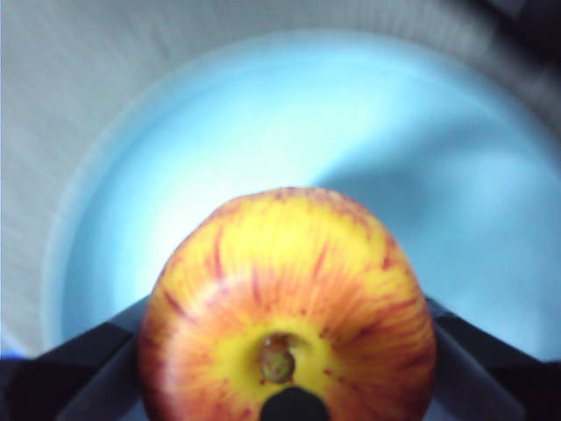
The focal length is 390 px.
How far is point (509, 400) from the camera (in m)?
0.089
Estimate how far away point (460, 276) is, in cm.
15.3
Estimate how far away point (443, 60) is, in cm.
16.2
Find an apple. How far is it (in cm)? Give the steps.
Pixel: (291, 289)
Edge pixels: (148, 304), (425, 304)
Size in the image = 425 - 148 = 277 px
Physical size: about 6.8 cm
Distance = focal length * physical size / size in the image = 390 * 6.8 / 277 = 9.6 cm
